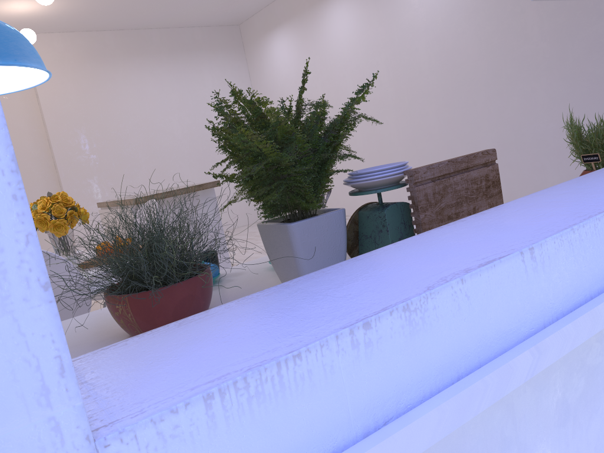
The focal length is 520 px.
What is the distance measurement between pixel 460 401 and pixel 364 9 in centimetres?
579

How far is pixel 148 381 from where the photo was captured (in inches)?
14.6

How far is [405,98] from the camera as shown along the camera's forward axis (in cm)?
547

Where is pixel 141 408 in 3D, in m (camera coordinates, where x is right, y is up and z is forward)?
(-0.10, -0.11, 0.33)

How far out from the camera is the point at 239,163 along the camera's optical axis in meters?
1.21

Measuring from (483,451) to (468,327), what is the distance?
1.46 feet

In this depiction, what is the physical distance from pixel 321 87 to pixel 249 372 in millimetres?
6495

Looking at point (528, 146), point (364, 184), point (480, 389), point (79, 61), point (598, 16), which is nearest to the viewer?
point (480, 389)

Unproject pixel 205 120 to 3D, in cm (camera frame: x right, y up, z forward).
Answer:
(-139, 152, 752)

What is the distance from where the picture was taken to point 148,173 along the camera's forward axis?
23.2 ft

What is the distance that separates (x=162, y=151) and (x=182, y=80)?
1.06 metres

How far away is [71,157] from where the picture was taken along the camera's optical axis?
655cm

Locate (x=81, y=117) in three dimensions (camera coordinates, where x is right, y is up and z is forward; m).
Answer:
(-2.78, 1.37, 6.60)

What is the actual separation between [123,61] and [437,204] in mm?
6635

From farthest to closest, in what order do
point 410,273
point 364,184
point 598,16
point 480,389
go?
point 598,16
point 364,184
point 410,273
point 480,389

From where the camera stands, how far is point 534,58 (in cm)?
424

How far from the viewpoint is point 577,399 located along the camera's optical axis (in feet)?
3.14

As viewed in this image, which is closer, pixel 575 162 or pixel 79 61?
pixel 575 162

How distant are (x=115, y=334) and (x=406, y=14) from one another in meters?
4.87

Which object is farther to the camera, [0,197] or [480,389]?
[480,389]

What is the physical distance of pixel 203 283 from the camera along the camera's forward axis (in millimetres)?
1130

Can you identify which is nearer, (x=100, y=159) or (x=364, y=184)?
(x=364, y=184)

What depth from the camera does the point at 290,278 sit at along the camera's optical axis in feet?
4.00
